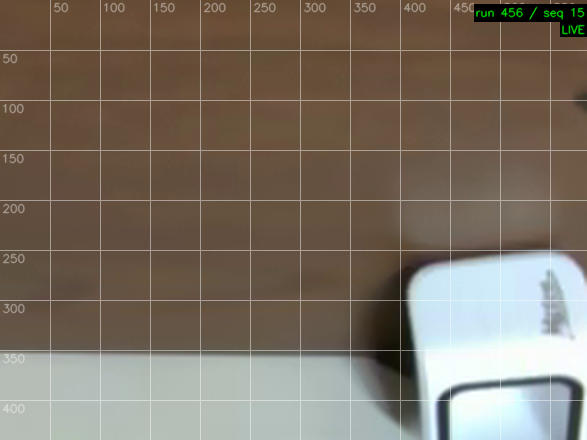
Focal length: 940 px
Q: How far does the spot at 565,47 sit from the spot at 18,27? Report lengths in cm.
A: approx. 20.7 cm
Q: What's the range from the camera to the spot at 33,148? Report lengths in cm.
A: approx. 40.1 cm
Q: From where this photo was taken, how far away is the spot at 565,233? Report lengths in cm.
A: approx. 52.1 cm
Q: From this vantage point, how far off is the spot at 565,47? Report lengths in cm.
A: approx. 38.9 cm
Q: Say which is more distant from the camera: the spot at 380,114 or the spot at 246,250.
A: the spot at 246,250
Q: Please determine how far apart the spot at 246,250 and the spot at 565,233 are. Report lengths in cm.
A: approx. 15.9 cm
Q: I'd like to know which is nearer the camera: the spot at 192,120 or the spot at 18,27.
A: the spot at 18,27
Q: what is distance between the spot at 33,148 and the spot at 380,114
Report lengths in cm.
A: approx. 14.8 cm
